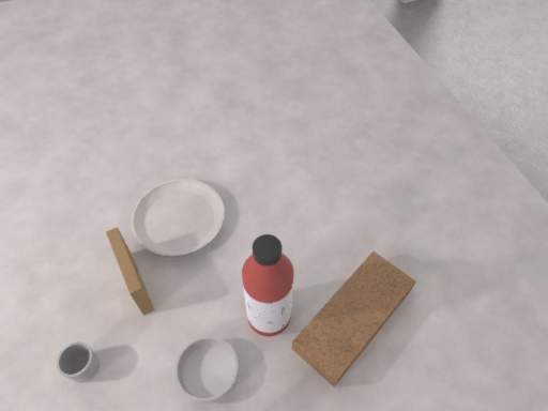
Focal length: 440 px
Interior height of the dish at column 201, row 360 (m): 0.019 m
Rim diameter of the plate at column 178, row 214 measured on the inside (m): 0.133 m
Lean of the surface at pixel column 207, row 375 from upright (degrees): 90 degrees
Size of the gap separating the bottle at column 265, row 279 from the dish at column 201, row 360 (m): 0.038 m
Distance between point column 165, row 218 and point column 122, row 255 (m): 0.125 m
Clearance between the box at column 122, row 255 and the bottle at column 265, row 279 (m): 0.126 m
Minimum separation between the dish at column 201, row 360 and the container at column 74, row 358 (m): 0.098 m
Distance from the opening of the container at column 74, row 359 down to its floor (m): 0.034 m
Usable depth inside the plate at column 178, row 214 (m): 0.011 m
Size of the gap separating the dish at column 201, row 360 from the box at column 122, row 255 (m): 0.075 m
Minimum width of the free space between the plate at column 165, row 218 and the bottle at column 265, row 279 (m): 0.108 m
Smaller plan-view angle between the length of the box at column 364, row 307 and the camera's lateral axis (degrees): 48 degrees
